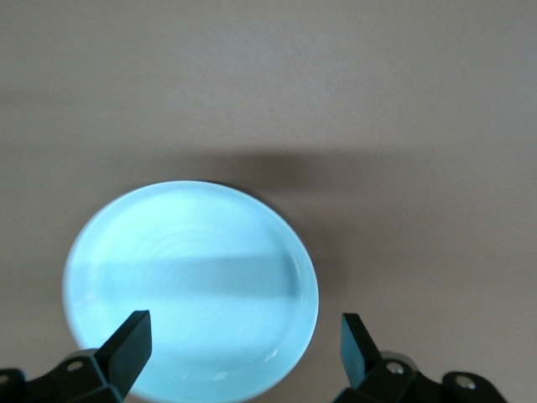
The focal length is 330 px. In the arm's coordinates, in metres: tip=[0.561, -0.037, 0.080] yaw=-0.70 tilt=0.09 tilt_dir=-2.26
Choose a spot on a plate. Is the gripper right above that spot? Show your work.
Plate: pixel (195, 252)
Where the gripper would land: (255, 260)
Error right in the picture ≈ -0.044 m
Error up in the picture ≈ 0.006 m
Picture right, in the arm's axes = (cos(yaw), sin(yaw)) = (cos(-0.70), sin(-0.70)) = (0.765, -0.644)
Picture up, in the arm's axes = (-sin(yaw), cos(yaw)) = (0.644, 0.765)
Move = error right * picture right + error up * picture up = -0.044 * (0.765, -0.644) + 0.006 * (0.644, 0.765) = (-0.030, 0.033) m
New position = tip + move = (0.561, -0.037) + (-0.030, 0.033) = (0.531, -0.004) m
Length of the move = sqrt((-0.030)^2 + 0.033^2) = 0.045 m
Lined up (within 0.02 m)? 0.045 >= 0.02, so no
